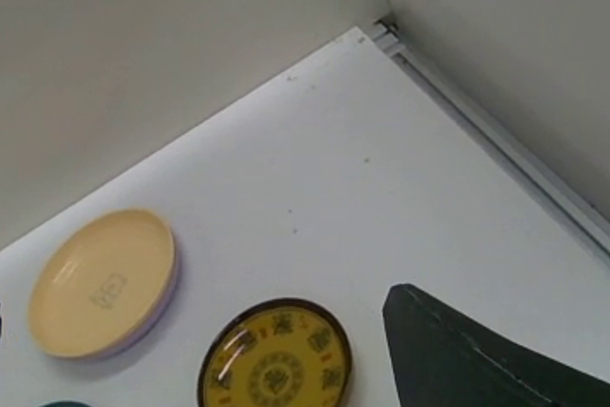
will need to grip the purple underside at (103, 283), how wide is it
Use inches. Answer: 7.8
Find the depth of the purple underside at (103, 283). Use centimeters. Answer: 79.0
